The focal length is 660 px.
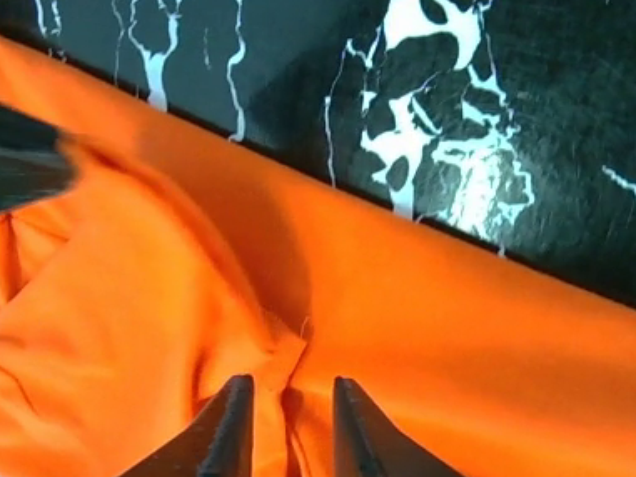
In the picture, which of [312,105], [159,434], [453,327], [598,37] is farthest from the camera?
[159,434]

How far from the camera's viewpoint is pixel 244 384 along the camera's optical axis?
0.138 m

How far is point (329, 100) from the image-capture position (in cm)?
19.6

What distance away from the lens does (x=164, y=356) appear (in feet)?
0.789

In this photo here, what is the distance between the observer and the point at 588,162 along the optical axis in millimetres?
159

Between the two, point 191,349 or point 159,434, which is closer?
point 191,349

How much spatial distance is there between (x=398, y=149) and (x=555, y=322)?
0.207ft

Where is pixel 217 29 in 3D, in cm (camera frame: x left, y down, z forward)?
(3.2, -6.6, 21.4)

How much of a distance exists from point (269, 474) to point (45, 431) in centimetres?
13.9

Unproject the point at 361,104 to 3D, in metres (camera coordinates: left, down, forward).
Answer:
(-0.012, -0.038, 0.190)

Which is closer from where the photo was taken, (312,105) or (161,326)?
(312,105)

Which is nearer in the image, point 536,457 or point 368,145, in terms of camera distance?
point 536,457

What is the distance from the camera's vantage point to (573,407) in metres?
0.160

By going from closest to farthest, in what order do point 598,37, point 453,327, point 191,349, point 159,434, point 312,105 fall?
point 598,37, point 453,327, point 312,105, point 191,349, point 159,434

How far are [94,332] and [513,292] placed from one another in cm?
17.2

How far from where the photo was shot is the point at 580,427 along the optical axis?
159 mm

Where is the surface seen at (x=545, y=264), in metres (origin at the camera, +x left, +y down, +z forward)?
(-0.058, 0.007, 0.169)

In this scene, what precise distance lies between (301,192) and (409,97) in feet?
0.138

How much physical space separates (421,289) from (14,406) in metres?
0.215

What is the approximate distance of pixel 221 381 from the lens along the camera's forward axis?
0.721 feet

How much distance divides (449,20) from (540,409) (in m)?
0.102

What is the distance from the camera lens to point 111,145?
0.241m

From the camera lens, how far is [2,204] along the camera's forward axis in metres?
0.170
